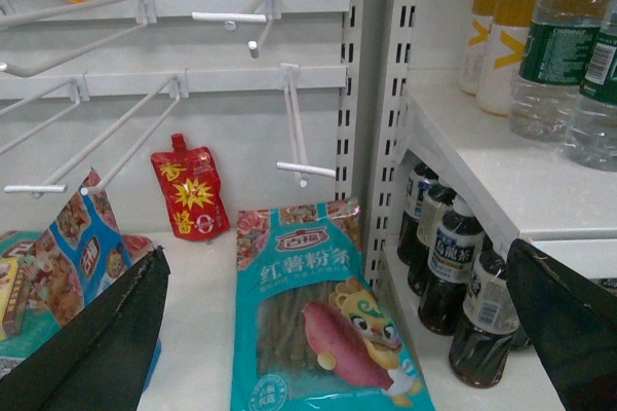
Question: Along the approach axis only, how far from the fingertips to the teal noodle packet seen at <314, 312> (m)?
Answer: 0.257

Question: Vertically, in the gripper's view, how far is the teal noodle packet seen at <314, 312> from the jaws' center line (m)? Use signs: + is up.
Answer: -0.310

